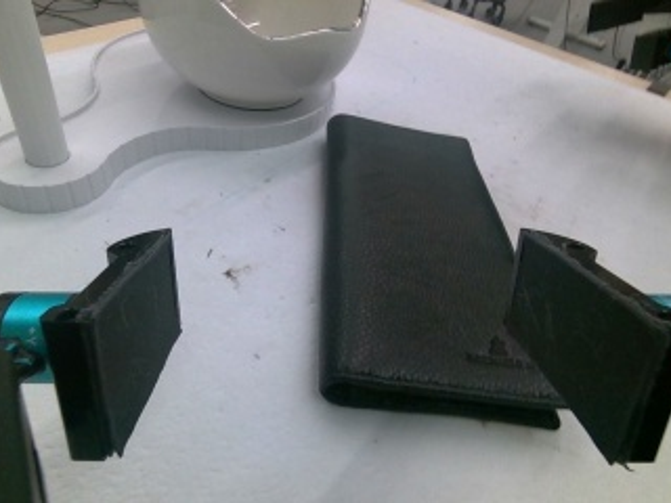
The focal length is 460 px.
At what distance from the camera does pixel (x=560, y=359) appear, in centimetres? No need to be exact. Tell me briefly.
I'd say 9 centimeters.

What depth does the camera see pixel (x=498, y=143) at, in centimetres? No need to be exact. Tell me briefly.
Roughly 35 centimeters.

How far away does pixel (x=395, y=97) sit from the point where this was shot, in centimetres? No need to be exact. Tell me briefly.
The camera is 37 centimeters from pixel (x=395, y=97).

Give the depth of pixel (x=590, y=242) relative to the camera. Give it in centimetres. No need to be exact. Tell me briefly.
Roughly 28 centimeters.

